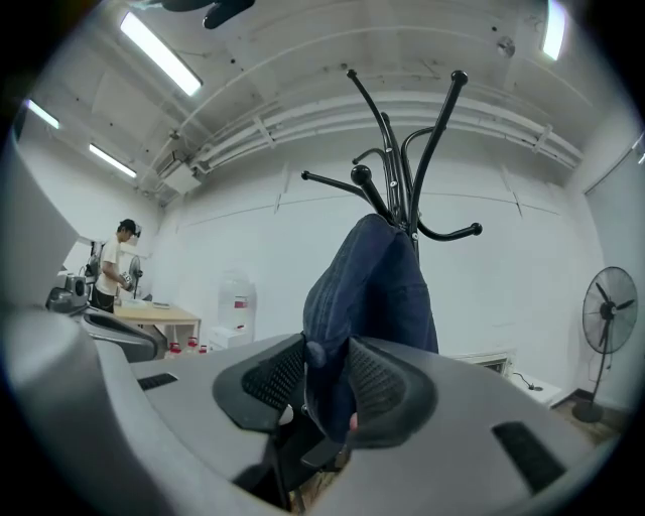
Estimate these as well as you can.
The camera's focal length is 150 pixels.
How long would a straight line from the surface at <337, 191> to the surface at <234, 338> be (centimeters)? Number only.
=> 171.4
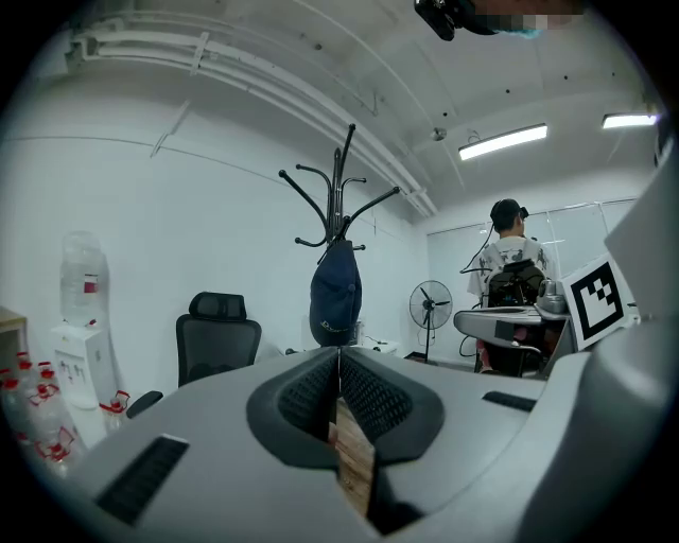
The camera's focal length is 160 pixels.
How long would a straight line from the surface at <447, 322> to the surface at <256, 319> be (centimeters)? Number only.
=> 314.3
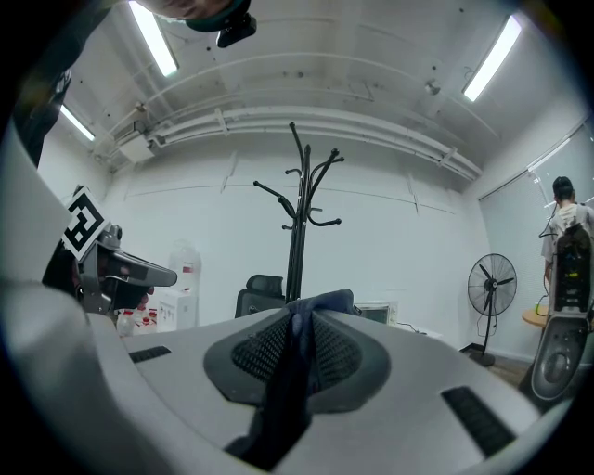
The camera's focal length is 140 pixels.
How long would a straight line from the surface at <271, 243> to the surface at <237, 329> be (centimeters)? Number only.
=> 145.7
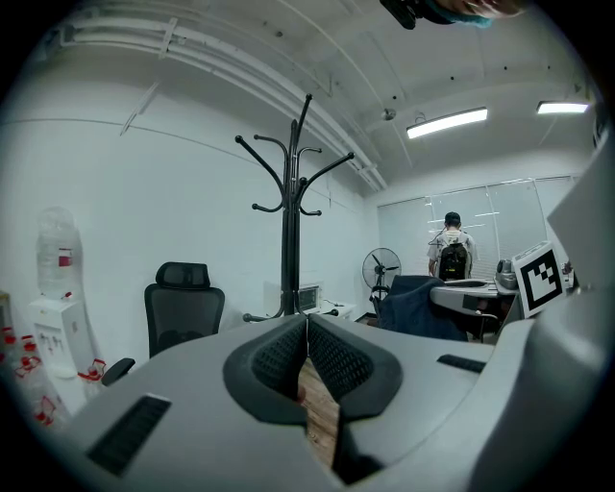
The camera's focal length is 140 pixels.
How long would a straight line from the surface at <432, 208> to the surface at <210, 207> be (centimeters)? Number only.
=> 373.5
